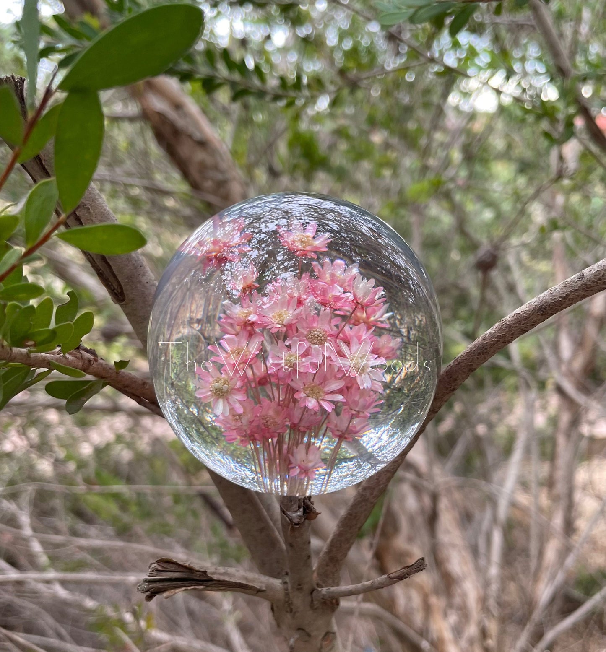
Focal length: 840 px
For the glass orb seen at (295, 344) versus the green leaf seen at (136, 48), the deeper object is the glass orb.
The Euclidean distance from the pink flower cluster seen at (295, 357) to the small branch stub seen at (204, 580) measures 7.2 cm.
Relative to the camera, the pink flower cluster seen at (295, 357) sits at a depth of 21.6 cm.
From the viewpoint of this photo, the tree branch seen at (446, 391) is 24.7 cm away.
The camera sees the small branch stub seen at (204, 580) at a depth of 23.7 cm.
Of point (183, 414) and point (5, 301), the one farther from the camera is point (183, 414).
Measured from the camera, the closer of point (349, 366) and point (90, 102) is point (90, 102).
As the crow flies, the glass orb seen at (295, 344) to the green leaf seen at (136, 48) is 8.5 cm.
